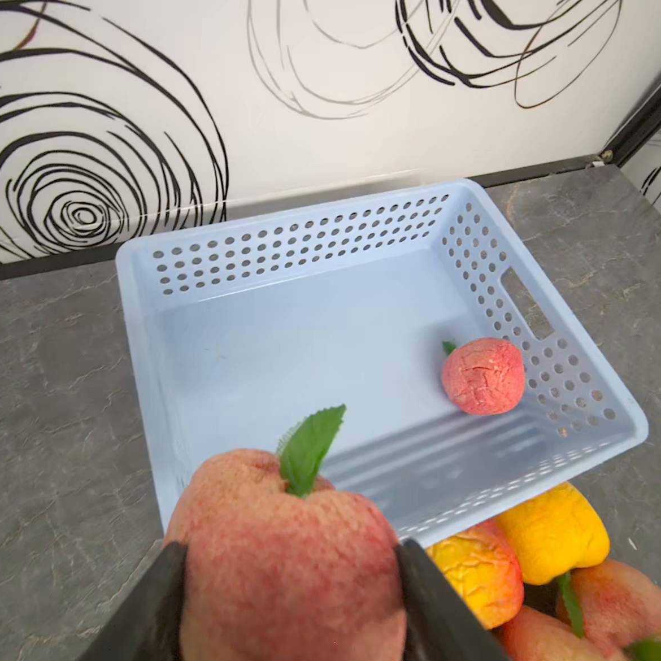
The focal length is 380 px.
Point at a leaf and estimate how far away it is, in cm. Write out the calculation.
Position in the image: (305, 443)
Endpoints: (284, 434), (326, 453)
Size in the image = √((326 − 284)² + (453 − 434)²) = 46 px
Real size ≈ 1.4 cm
Distance = focal length × real size / size in the image = 380 × 1.4 / 46 = 11.6 cm
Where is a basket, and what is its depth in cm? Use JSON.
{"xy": [298, 312], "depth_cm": 37.6}
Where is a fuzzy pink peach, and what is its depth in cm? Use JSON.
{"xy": [482, 368], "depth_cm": 31.4}
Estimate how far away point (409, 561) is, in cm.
8.3
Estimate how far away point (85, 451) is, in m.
0.301
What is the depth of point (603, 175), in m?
0.545
